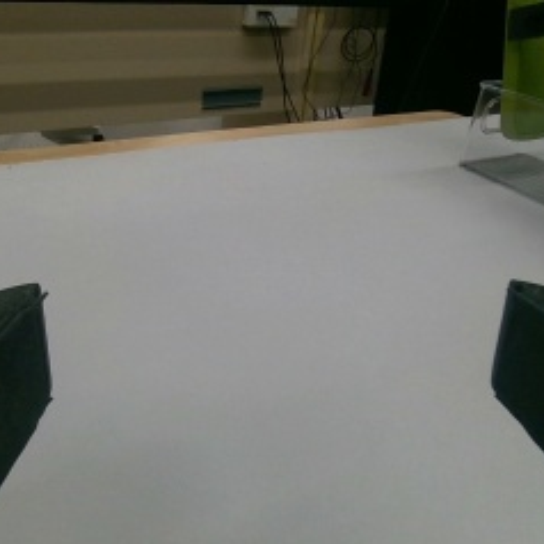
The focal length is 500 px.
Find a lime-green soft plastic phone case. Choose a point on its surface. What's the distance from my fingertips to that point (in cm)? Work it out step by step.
Where the fingertips would meet: at (260, 307), depth ≈ 11.4 cm
Lime-green soft plastic phone case: at (538, 58), depth ≈ 38.4 cm
Forward = object depth - fingertip depth = 38.4 - 11.4 = 27.0 cm
Right of the fingertips ≈ 24.0 cm
Down from the fingertips ≈ -17.6 cm
Straight-line distance = √(forward² + right² + down²) = √(27.0² + 24.0² + (-17.6)²) = 40.2 cm
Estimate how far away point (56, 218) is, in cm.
33.3
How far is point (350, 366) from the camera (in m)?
0.224
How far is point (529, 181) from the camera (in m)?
0.400
